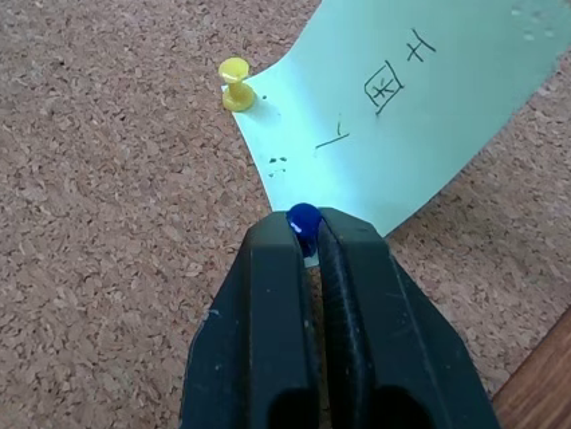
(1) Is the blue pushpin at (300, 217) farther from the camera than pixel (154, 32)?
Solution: No.
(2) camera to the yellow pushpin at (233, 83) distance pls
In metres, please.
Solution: Approx. 0.118 metres.
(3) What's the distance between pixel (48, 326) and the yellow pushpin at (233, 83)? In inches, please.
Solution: Approx. 2.5 inches.
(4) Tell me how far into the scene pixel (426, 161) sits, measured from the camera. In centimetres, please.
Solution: Approx. 9.9 centimetres.
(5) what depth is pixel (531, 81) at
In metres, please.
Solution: Approx. 0.074 metres.
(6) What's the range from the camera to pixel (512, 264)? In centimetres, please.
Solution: Approx. 11.5 centimetres.
